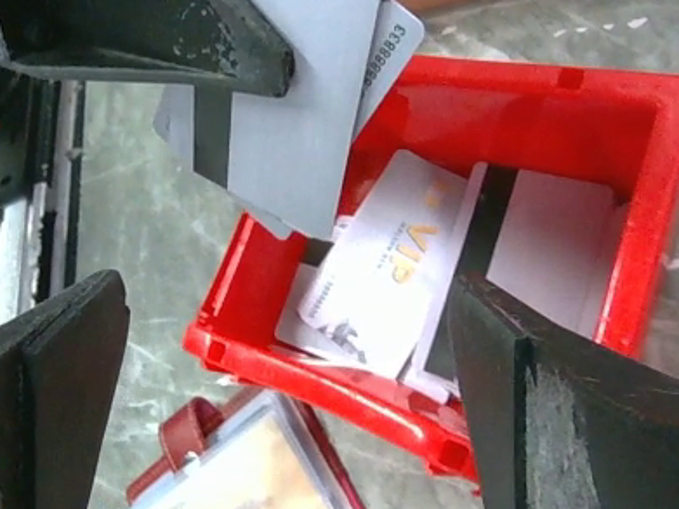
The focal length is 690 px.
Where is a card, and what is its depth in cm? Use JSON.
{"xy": [367, 299], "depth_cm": 28.2}
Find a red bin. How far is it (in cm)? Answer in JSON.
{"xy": [591, 125], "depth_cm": 20.7}
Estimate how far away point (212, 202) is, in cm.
36.5
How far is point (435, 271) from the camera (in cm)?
27.0
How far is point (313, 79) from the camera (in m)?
0.16
